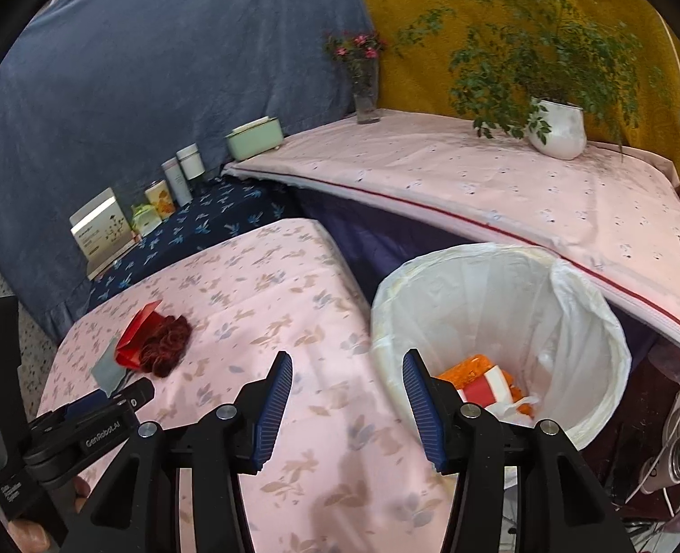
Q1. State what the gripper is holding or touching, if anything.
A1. Nothing; its jaws are open and empty.

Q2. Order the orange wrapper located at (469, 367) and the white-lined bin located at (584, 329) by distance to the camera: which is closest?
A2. the white-lined bin

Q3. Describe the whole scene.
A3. Black gripper jaws reach over a surface covered in a pale pink leaf-patterned cloth, with a dark red ruffled item and a bright red item on it. To the right is a bin with a white liner holding some orange, red and white rubbish. Behind are small boxes and containers on a dark patterned cloth, and a pink-covered ledge with two vases of plants in front of blue-grey and mustard fabric.

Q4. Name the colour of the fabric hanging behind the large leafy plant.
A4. Mustard yellow

